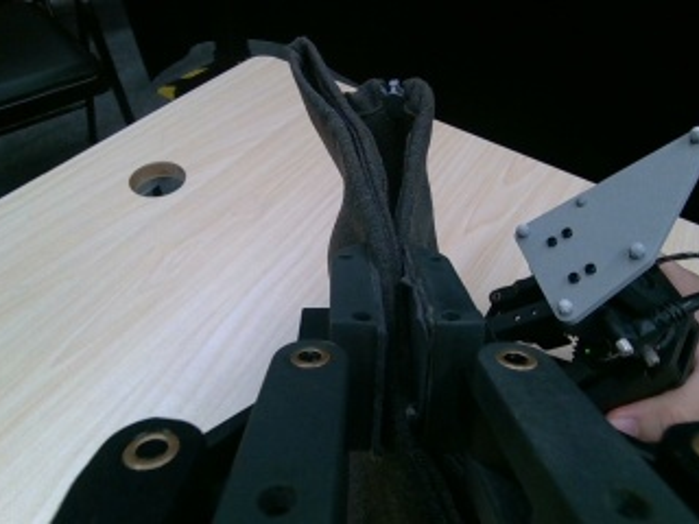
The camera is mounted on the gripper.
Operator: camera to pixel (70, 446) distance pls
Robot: 27.0 cm
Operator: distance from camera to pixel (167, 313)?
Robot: 33.3 cm
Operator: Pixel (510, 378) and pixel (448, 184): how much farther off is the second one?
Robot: 38.2 cm
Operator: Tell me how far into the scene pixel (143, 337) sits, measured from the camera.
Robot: 31.9 cm
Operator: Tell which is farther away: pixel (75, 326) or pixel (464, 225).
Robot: pixel (464, 225)
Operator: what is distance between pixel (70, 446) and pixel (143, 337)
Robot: 7.7 cm
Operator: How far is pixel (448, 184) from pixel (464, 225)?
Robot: 5.5 cm
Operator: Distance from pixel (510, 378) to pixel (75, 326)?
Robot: 33.0 cm
